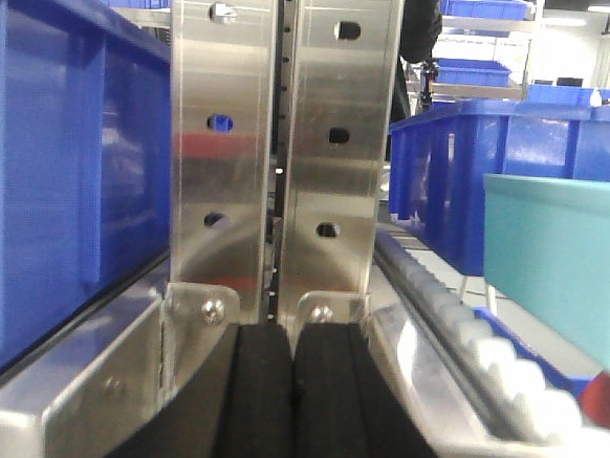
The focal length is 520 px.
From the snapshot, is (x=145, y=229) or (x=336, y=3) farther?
(x=145, y=229)

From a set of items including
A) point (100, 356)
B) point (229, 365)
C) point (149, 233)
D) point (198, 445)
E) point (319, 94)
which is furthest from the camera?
point (149, 233)

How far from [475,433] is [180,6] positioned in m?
0.210

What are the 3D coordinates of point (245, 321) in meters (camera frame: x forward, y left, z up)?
(0.269, 0.031, -0.048)

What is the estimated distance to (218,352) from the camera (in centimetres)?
9.9

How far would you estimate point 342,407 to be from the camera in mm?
81

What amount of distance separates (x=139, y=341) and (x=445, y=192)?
1.391ft

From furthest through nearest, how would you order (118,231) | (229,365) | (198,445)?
(118,231)
(229,365)
(198,445)

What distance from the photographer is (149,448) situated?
6.9 cm

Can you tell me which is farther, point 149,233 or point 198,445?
point 149,233

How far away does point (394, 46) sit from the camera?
0.247 m

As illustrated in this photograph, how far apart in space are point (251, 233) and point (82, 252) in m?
0.101

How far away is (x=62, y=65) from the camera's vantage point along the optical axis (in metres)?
0.245

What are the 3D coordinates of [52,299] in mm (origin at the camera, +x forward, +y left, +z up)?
(262, 128, -36)

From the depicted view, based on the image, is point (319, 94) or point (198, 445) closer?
point (198, 445)

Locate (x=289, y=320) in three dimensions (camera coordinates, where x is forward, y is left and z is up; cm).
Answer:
(28.6, 0.8, -5.0)

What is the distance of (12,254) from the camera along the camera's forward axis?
0.716ft

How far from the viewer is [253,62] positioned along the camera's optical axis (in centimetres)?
24.0

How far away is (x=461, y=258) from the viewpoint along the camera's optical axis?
543 mm

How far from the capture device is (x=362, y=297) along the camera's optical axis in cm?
28.4

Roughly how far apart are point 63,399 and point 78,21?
6.80 inches

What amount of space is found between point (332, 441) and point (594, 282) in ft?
0.937

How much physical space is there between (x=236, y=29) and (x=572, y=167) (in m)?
0.409
